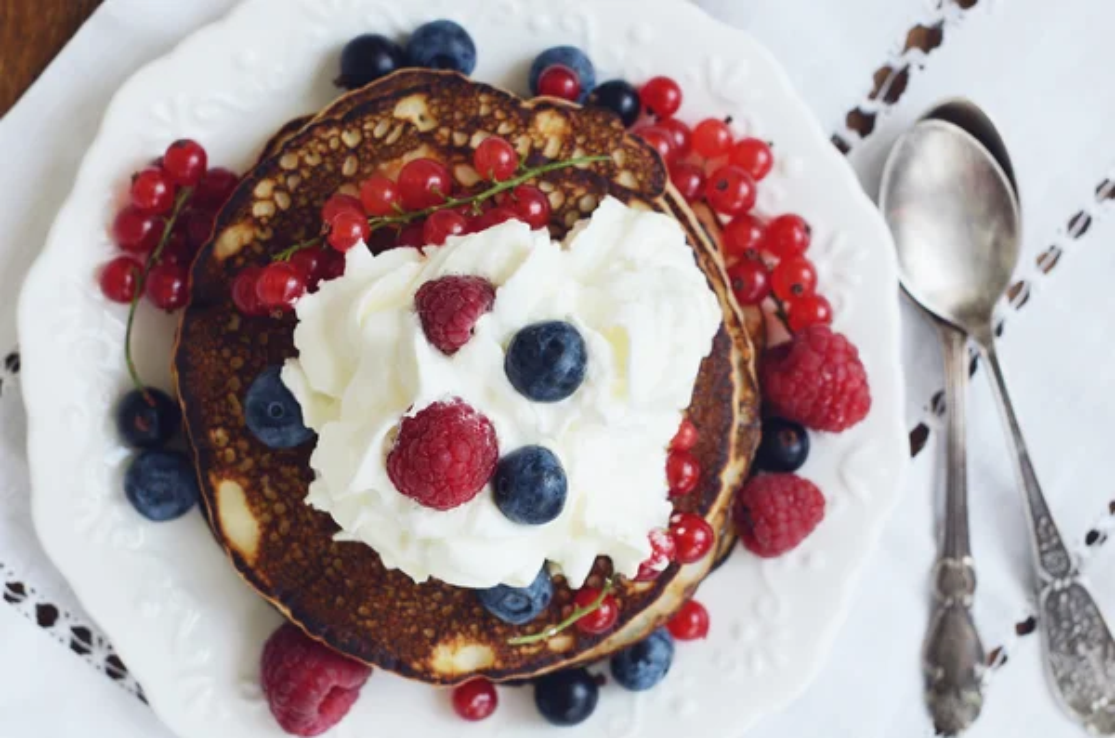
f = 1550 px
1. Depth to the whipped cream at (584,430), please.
Around 277 millimeters.
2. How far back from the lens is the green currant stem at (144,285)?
Its depth is about 318 millimeters.
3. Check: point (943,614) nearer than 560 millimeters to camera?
yes
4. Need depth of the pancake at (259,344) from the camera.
Estimated at 309 millimeters.
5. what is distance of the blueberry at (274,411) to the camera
I'd estimate 297 millimeters.
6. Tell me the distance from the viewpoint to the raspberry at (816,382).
The depth is 318 millimeters.
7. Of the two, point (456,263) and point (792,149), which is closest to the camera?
Point (456,263) is in front.
